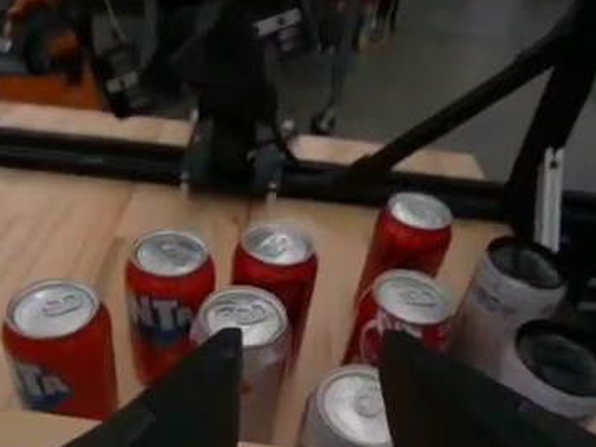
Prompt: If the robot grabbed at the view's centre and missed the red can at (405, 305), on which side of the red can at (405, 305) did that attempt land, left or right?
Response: left

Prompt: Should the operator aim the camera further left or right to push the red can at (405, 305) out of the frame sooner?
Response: left

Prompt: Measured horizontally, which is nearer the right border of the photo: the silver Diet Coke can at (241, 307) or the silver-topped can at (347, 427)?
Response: the silver-topped can

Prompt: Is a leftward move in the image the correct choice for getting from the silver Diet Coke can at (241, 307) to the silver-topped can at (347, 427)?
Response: no

